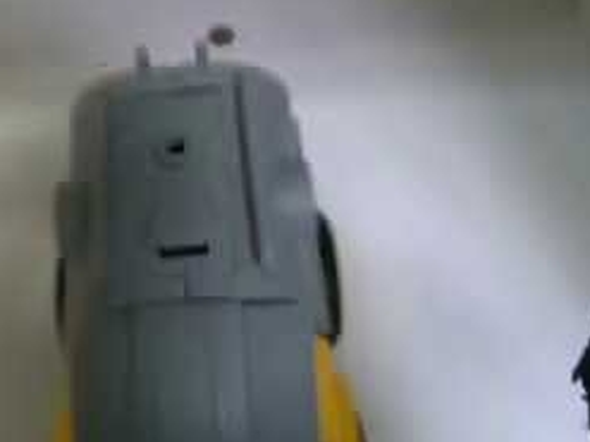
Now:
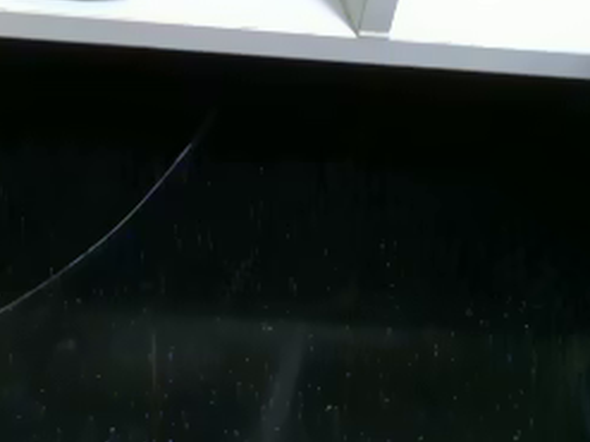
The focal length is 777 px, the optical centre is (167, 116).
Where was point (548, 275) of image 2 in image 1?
out of view
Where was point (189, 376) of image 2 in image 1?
out of view
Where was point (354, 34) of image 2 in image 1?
out of view
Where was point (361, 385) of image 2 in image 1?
out of view
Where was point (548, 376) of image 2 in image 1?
out of view
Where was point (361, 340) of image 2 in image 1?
out of view
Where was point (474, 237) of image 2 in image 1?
out of view
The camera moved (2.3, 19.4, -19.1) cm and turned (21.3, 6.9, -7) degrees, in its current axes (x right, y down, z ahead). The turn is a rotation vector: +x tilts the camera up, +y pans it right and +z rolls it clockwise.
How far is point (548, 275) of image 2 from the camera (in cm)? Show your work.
Same point in image 1: out of view, so can't triangulate
Depth: about 33.7 cm
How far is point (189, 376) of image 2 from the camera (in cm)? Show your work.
Same point in image 1: out of view, so can't triangulate
Depth: about 27.8 cm
